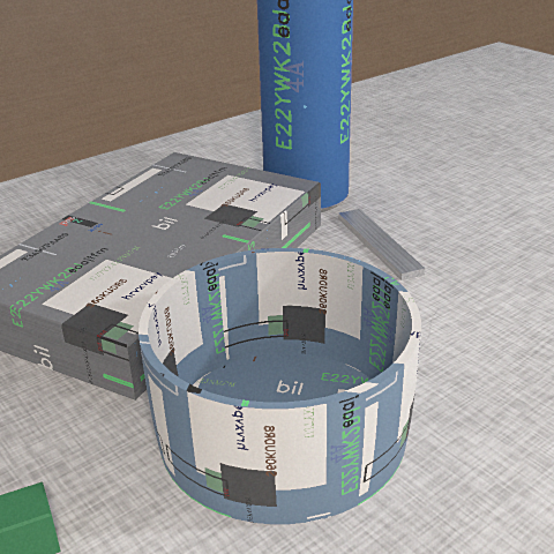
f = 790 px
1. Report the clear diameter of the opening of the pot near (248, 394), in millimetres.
~96 mm.
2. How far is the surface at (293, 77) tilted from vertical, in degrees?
~0°.
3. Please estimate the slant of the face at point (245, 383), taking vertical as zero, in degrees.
~90°.
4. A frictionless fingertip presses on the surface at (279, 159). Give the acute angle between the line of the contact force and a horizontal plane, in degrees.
~0°.
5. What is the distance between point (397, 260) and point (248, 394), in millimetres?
~131 mm.
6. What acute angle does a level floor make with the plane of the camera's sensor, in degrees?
~59°.
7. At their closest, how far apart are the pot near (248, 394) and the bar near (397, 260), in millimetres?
~77 mm.
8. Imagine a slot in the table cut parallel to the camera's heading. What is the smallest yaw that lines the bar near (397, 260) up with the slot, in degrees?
~21°.
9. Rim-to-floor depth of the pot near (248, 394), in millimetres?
~52 mm.
